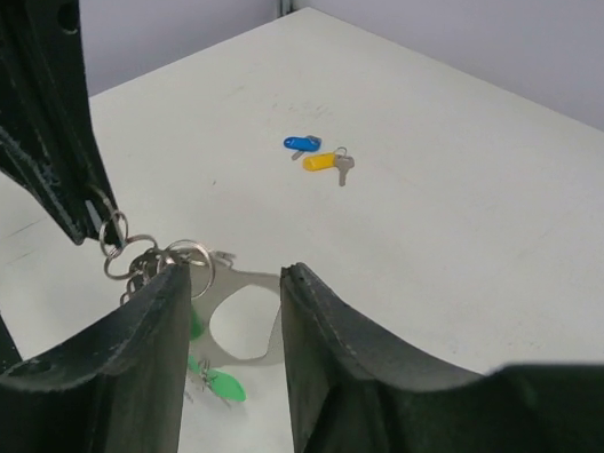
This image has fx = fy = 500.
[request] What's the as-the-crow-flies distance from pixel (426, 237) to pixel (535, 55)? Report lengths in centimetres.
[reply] 32.9 cm
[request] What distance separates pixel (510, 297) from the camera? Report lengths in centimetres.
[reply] 49.2 cm
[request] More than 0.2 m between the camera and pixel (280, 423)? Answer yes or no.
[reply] yes
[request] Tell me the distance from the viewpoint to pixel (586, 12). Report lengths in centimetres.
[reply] 62.0 cm
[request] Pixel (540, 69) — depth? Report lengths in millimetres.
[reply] 691 mm
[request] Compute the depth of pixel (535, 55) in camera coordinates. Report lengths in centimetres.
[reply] 68.5 cm
